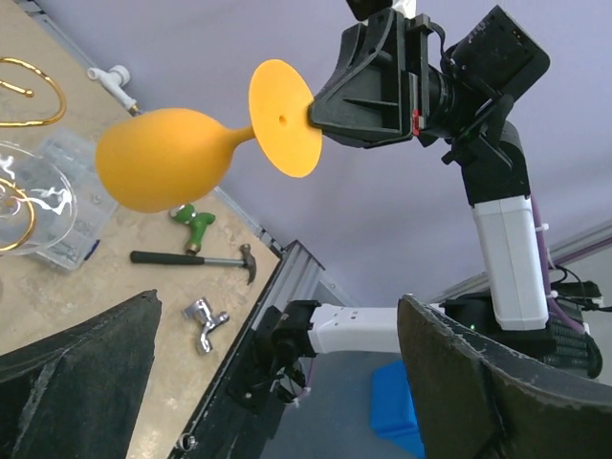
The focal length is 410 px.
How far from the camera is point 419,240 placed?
850mm

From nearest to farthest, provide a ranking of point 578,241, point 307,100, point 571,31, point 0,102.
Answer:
1. point 307,100
2. point 571,31
3. point 0,102
4. point 578,241

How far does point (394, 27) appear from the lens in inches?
12.74

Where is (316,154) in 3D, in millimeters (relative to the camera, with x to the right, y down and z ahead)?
(7, -52, 288)

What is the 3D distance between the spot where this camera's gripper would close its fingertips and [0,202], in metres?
0.177

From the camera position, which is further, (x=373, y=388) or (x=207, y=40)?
(x=373, y=388)

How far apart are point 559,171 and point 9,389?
0.792 meters

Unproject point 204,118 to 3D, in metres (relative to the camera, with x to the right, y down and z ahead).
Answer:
(-0.075, -0.082, 0.303)

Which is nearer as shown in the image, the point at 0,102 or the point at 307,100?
the point at 307,100

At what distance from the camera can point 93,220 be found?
1.929 feet

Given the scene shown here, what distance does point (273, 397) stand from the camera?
0.697 m

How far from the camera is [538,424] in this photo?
0.203 ft

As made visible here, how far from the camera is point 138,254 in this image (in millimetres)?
643

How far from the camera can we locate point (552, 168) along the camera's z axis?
0.690 metres

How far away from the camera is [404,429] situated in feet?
2.553

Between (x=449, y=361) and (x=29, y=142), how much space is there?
2.326 ft

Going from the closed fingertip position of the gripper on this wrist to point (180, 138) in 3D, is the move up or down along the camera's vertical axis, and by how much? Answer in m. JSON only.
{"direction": "up", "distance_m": 0.091}

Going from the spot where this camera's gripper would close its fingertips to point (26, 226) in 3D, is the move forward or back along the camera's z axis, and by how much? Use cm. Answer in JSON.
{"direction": "forward", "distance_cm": 7.6}

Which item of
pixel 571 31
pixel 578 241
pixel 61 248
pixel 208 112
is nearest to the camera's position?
pixel 61 248

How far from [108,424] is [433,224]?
779 millimetres

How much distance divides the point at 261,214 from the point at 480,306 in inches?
20.81

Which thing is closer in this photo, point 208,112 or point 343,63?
point 343,63

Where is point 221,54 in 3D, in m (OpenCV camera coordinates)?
(-0.156, -0.322, 0.753)

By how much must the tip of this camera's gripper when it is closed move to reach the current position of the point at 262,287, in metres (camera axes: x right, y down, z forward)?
(-0.076, 0.089, 0.662)

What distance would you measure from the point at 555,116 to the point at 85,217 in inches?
28.62

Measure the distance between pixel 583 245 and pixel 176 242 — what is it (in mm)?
714

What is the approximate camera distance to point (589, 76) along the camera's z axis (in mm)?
602
